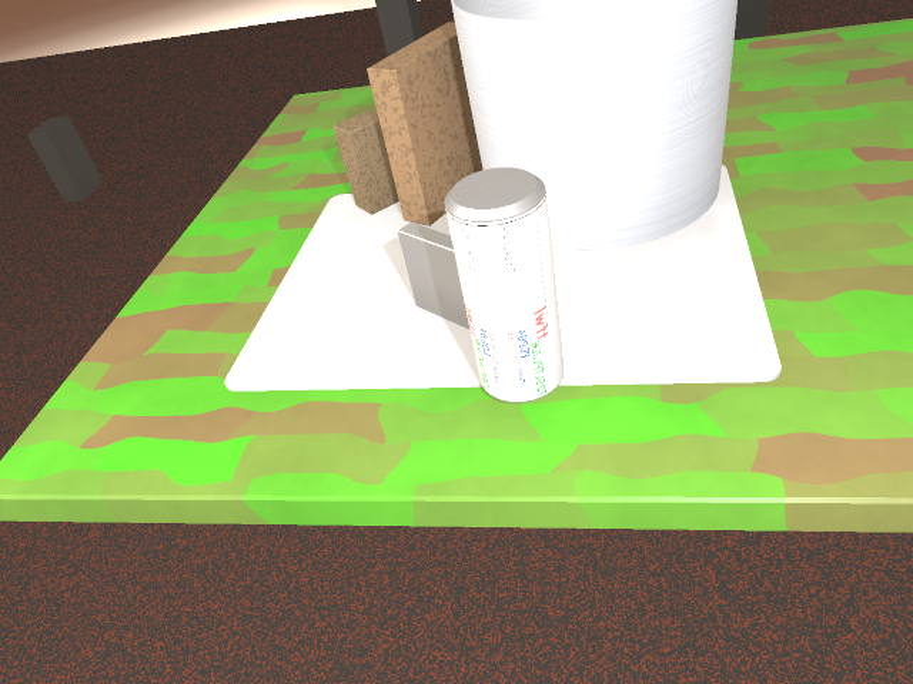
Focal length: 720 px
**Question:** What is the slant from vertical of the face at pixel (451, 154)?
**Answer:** approx. 0 degrees

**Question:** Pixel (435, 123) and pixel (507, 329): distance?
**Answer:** approx. 266 millimeters

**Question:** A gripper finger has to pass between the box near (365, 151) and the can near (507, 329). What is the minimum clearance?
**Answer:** approx. 247 millimeters

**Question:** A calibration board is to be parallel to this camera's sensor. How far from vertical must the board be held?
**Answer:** approx. 38 degrees

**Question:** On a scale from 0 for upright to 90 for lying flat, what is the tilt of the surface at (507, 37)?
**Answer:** approx. 1 degree

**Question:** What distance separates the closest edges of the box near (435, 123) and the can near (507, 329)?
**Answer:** approx. 192 millimeters

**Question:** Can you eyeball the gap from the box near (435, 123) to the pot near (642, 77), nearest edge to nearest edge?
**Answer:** approx. 9 millimeters

